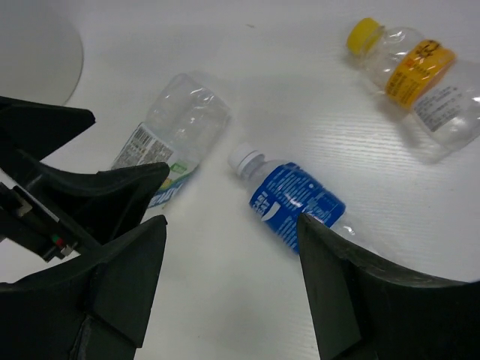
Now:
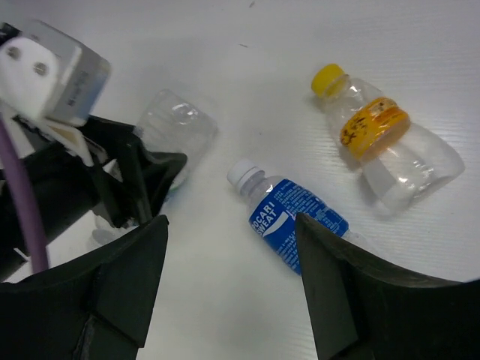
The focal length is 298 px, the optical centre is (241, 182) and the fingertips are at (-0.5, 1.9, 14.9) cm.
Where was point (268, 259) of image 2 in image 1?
[267, 242]
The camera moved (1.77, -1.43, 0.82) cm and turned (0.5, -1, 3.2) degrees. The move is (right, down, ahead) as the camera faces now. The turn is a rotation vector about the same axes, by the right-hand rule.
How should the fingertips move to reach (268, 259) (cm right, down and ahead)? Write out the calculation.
Same point in image 1: (267, 242)
Lens distortion: small
With the camera's turn undone = (267, 242) rotated by (-0.5, 1, -3.2) degrees = (276, 243)
Disparity in y = 243 - 259 = -16 px
Pixels from centre = 243 - 182 = 61 px
Depth = (focal length * move down - pixels from centre * move ahead) / disparity = (298 * (-1.43) - 61 * 0.82) / (-16) = (-426.14 - 50.02) / (-16) = -476.16 / (-16) = 29.8 cm
Right of the camera = (x - centre x) * depth / focal length = (268 - 241) * 29.8 / 298 = 2.7 cm
Down from the camera = (y - centre y) * depth / focal length = (259 - 182) * 29.8 / 298 = 7.7 cm
Offset = (right, down, depth) - fingertips = (2.7, 7.7, 29.8) - (-0.5, 1.9, 14.9) = (3.2, 5.8, 14.9) cm
Between the fingers? no
